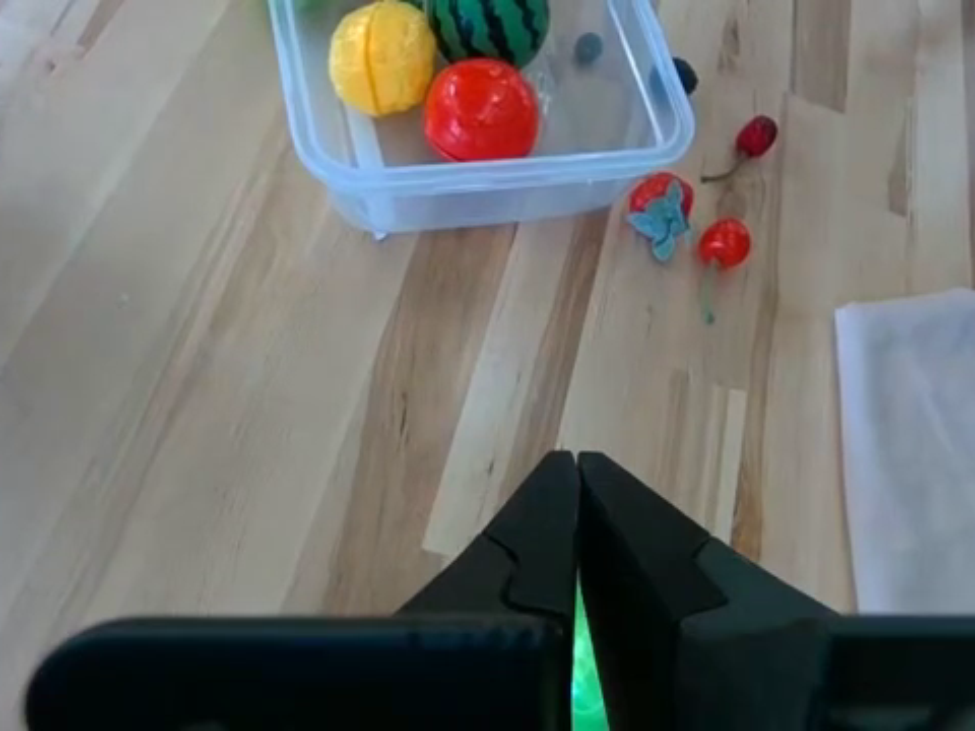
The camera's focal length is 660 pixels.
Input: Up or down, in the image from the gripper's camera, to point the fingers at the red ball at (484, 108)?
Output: up
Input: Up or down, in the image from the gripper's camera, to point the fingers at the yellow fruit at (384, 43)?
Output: up
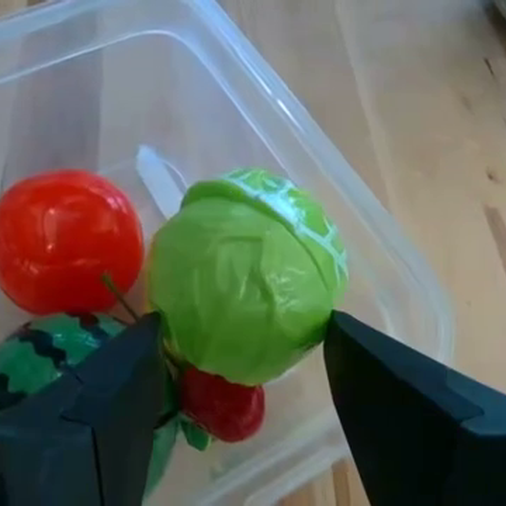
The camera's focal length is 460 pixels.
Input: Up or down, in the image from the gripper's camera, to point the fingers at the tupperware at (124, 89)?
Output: up
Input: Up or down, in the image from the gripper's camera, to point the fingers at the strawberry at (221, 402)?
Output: down
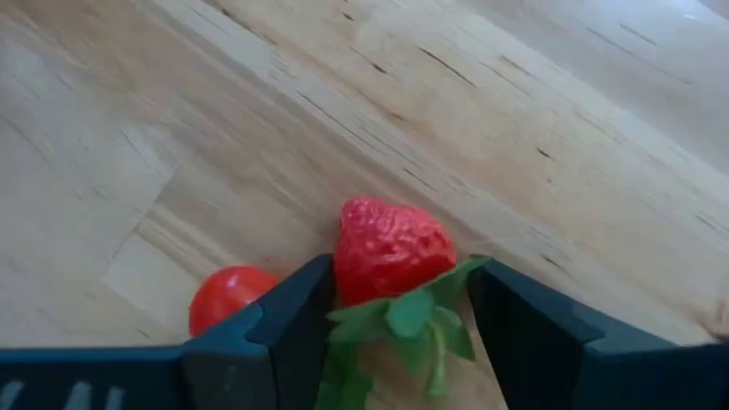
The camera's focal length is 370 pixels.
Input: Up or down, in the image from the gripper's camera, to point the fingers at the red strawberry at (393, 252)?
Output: up
